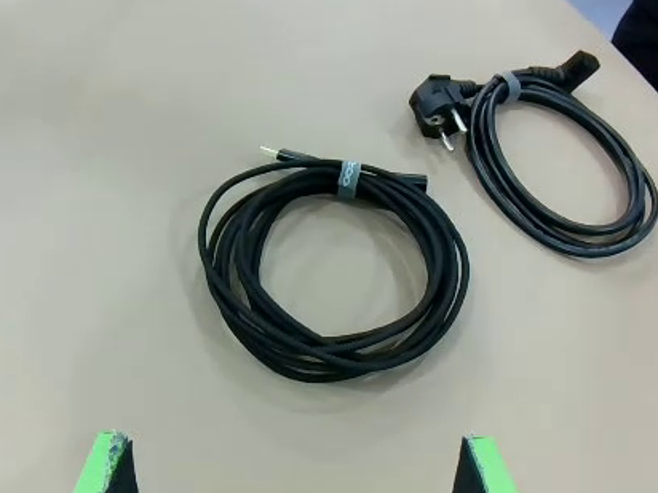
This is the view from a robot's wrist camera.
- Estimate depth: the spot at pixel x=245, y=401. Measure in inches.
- around 10.9 inches
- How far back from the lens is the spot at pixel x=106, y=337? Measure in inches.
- around 11.2 inches
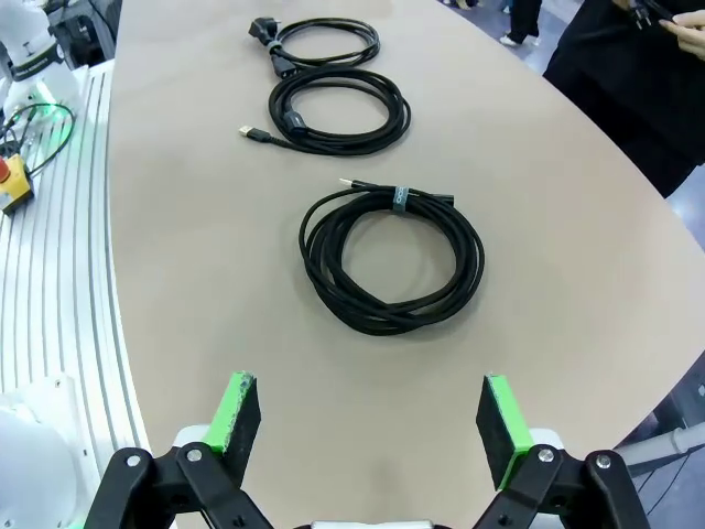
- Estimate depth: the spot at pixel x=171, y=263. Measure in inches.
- around 12.4 inches
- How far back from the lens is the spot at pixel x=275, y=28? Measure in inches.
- around 19.6 inches
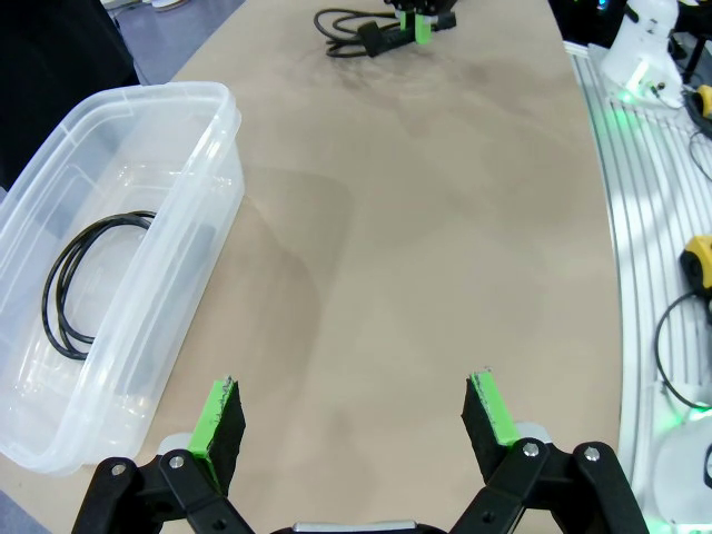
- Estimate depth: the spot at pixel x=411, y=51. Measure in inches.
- around 20.0 inches
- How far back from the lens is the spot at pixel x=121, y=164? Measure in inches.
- around 15.7 inches
